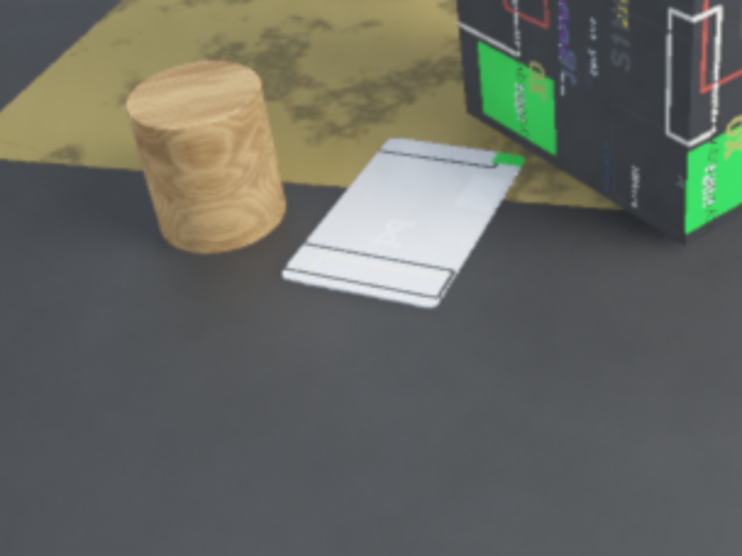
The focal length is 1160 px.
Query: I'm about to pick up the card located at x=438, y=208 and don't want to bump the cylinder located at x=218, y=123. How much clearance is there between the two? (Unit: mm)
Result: 15 mm
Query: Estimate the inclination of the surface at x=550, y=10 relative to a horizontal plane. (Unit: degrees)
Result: 90°
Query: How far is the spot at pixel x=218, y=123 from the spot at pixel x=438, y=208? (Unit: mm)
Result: 80 mm
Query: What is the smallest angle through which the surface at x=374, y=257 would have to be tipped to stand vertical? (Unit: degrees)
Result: 90°
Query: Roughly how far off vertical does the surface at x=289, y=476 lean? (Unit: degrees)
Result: 90°
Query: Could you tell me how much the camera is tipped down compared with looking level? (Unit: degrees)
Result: 38°
